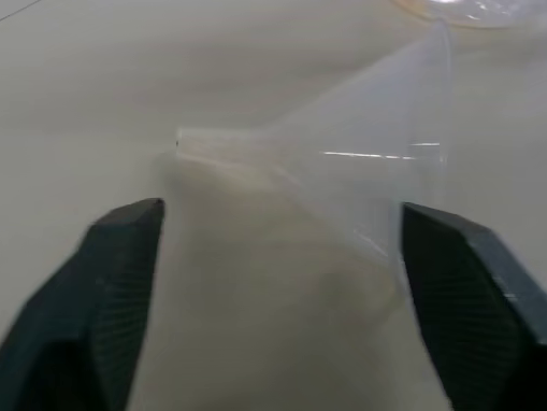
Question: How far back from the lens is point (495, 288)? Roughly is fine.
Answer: 7 cm or so.

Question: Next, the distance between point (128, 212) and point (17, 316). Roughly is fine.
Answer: The distance is about 3 cm.

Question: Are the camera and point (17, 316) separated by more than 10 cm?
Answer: no

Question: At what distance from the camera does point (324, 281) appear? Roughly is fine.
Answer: Roughly 10 cm from the viewpoint.

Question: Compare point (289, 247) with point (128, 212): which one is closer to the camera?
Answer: Point (128, 212) is nearer the lens.

